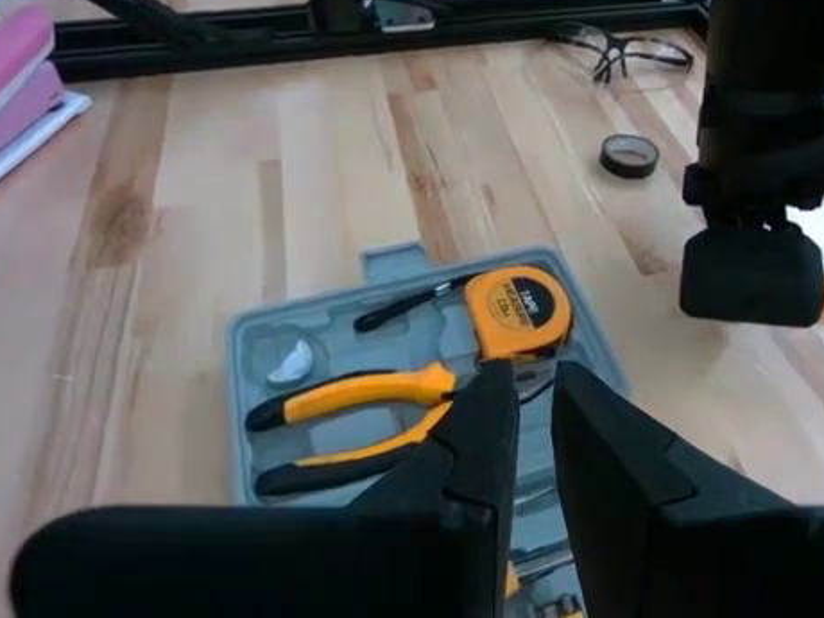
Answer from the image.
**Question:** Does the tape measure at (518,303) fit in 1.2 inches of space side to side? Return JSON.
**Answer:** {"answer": false}

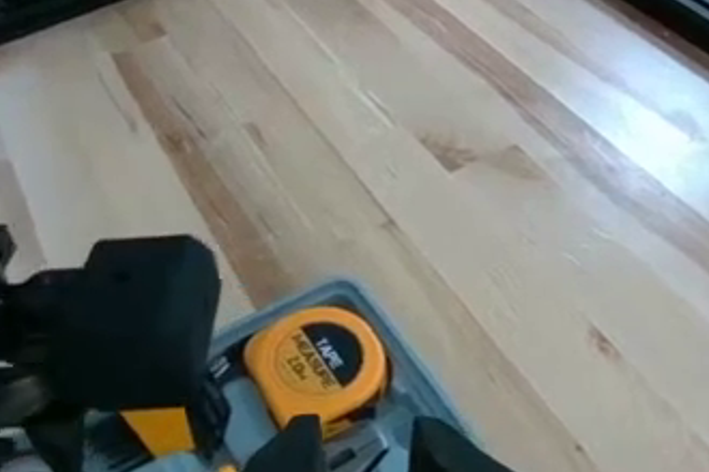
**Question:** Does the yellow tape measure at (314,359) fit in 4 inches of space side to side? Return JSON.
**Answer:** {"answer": true}

